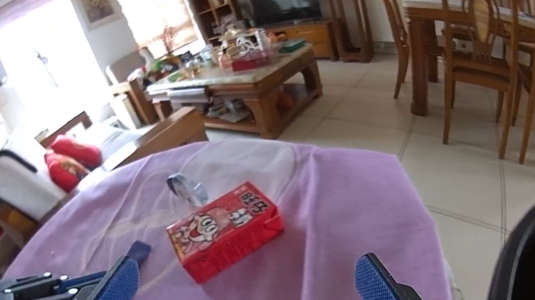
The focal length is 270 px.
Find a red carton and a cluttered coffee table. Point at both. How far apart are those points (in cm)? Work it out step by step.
Red carton: pixel (225, 235), depth ~ 20.8 cm
Cluttered coffee table: pixel (242, 78), depth ~ 161.5 cm
Difference across the image ~ 72.3 cm
Depth difference = 161.5 - 20.8 = 140.7 cm
Distance = sqrt(difference across the image**2 + depth difference**2) = sqrt(72.3**2 + 140.7**2) = 158.2 cm
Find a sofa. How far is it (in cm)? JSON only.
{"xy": [25, 182], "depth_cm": 74.4}
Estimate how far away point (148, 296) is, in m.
0.212
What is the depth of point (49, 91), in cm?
248.4
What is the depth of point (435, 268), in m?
0.141
